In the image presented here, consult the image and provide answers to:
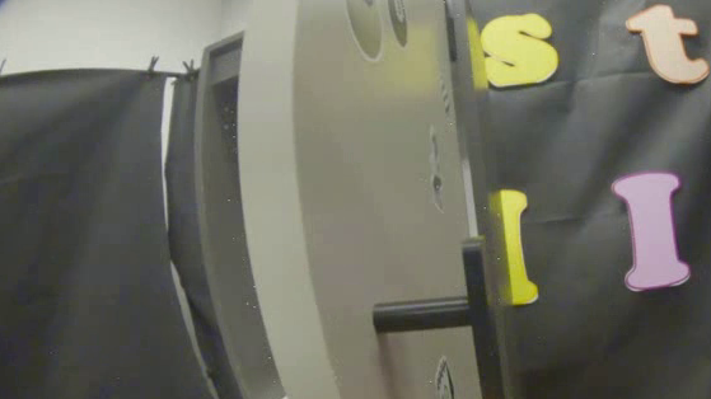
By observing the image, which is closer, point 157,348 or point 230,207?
point 230,207

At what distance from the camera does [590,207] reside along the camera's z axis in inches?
32.63

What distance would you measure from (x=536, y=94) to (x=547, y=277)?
1.676 ft

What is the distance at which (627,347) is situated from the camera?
0.75 metres

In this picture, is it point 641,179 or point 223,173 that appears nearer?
point 223,173

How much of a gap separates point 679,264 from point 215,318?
126.9 cm

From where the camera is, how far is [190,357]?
1166mm

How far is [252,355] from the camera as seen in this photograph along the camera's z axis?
56.7 centimetres

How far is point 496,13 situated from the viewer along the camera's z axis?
38.68 inches

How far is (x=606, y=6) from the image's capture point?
85.1 centimetres

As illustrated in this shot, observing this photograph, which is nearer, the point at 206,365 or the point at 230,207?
the point at 230,207

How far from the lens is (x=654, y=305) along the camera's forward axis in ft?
2.40

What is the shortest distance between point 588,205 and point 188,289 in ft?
3.84

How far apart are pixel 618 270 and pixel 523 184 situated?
0.32 m

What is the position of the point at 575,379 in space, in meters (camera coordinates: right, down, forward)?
(0.513, 0.490, 0.805)

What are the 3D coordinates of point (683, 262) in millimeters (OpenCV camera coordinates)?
(719, 130, 708)

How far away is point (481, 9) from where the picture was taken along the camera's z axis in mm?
1004

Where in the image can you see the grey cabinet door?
(333, 198)
